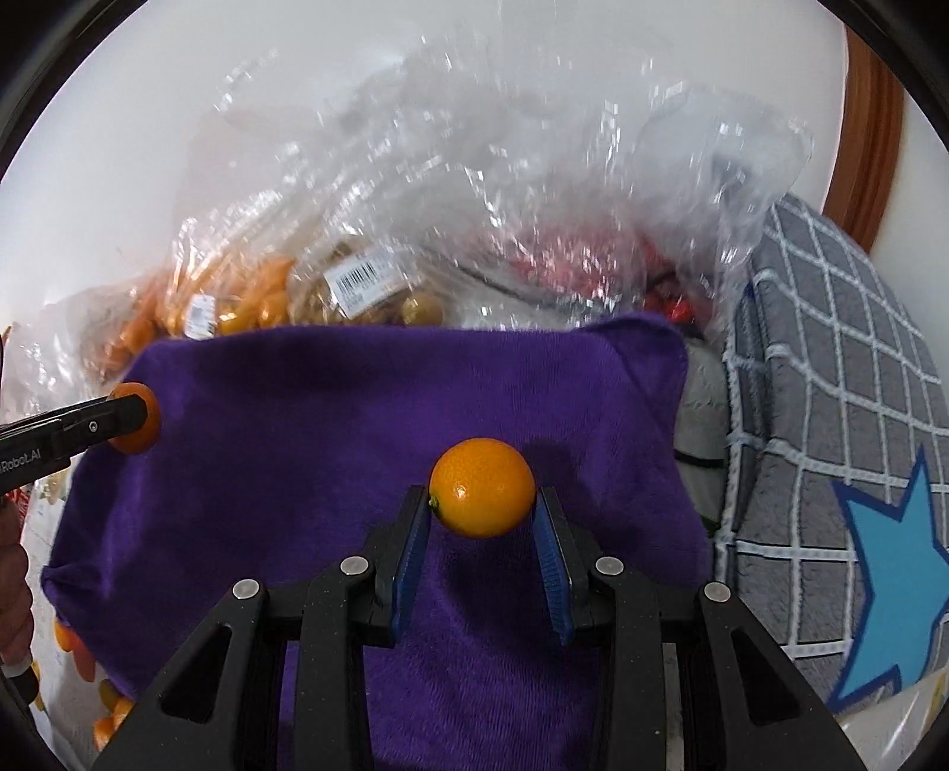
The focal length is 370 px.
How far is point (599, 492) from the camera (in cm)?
12.0
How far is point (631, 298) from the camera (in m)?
0.169
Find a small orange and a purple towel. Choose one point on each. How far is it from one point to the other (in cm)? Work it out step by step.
Small orange: pixel (482, 488), depth: about 10.7 cm
Purple towel: pixel (298, 437), depth: about 17.3 cm
Difference across the image: about 9.6 cm
Depth difference = 17.3 - 10.7 = 6.6 cm
Distance = sqrt(difference across the image^2 + depth difference^2) = sqrt(9.6^2 + 6.6^2) = 11.6 cm
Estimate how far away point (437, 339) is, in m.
0.165
